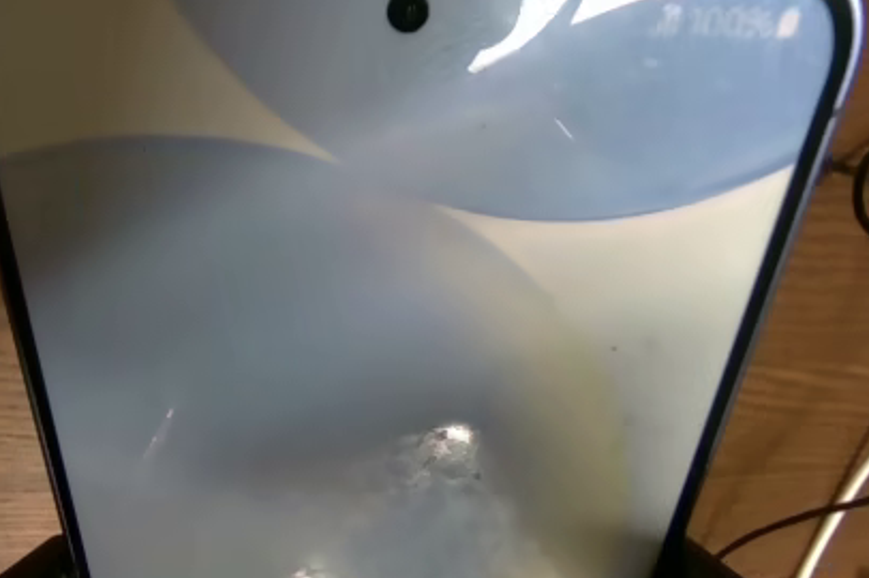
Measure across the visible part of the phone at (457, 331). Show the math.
Actual span ~ 7.6 cm
Opposite edges: (16, 331), (754, 331)
Span in the image = 754 - 16 = 738 px
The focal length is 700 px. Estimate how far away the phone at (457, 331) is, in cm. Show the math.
Depth = focal length * actual span / span in the image = 700 * 7.6 / 738 = 7.2 cm
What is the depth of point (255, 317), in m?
0.070
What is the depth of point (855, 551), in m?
0.526
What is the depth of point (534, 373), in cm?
7.4
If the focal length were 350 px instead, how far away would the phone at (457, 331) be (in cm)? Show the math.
Depth = focal length * actual span / span in the image = 350 * 7.6 / 738 = 3.6 cm
